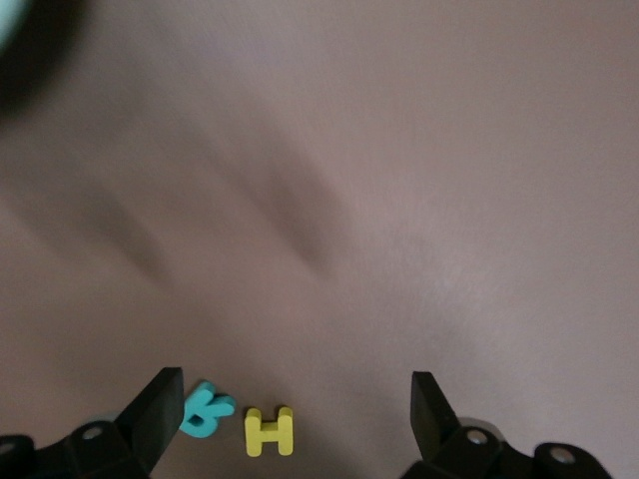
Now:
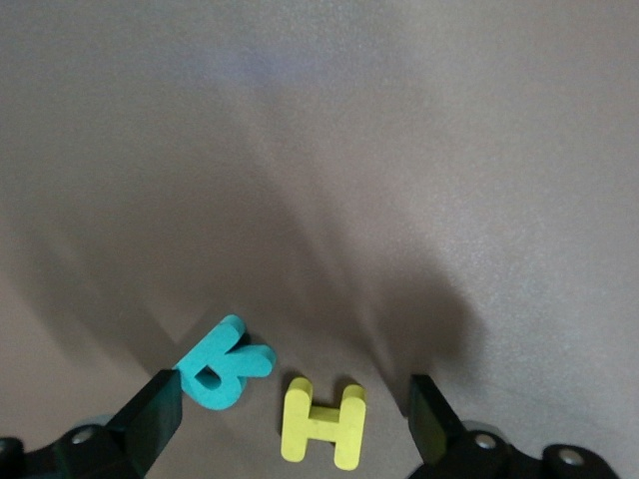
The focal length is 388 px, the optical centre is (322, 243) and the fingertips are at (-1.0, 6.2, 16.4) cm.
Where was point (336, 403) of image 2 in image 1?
[275, 419]
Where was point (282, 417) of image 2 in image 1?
[244, 434]
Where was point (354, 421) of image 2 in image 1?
[286, 428]
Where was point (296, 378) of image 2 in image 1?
[250, 409]
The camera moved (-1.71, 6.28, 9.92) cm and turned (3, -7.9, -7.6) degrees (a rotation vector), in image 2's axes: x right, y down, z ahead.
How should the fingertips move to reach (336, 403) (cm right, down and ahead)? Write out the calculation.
Same point in image 1: (275, 419)
Lens distortion: small
Corrected for the turn = (275, 419) rotated by (-3, 7.9, 7.6) degrees = (304, 437)
Shift in y = 437 - 403 = 34 px
Pixels from centre = 437 - 243 = 194 px
Depth = (focal length * move down - pixels from centre * move ahead) / shift = (388 * 6.28 - 194 * 9.92) / 34 = (2436.64 - 1924.48) / 34 = 512.16 / 34 = 15.1 cm
Right of the camera = (x - centre x) * depth / focal length = (336 - 322) * 15.1 / 388 = 0.5 cm
Down from the camera = (y - centre y) * depth / focal length = (403 - 243) * 15.1 / 388 = 6.2 cm
From the fingertips = (right, down, depth) - fingertips = (0.5, 6.2, 15.1) - (-1.0, 6.2, 16.4) = (1.5, 0.0, -1.3) cm
Is that point where the fingertips would close? yes
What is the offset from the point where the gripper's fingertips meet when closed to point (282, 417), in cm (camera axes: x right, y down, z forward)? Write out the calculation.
Same point in image 1: (244, 434)
Lens distortion: small
Corrected for the turn = (244, 434) rotated by (-3, 7.9, 7.6) degrees = (271, 447)
Shift in y = 447 - 417 = 30 px
Pixels from centre = 447 - 243 = 204 px
Depth = (focal length * move down - pixels from centre * move ahead) / shift = (388 * 6.28 - 204 * 9.92) / 30 = (2436.64 - 2023.68) / 30 = 412.96 / 30 = 13.8 cm
Right of the camera = (x - centre x) * depth / focal length = (282 - 322) * 13.8 / 388 = -1.4 cm
Down from the camera = (y - centre y) * depth / focal length = (417 - 243) * 13.8 / 388 = 6.2 cm
From the fingertips = (right, down, depth) - fingertips = (-1.4, 6.2, 13.8) - (-1.0, 6.2, 16.4) = (-0.4, 0.0, -2.6) cm
Is that point where the fingertips would close? yes
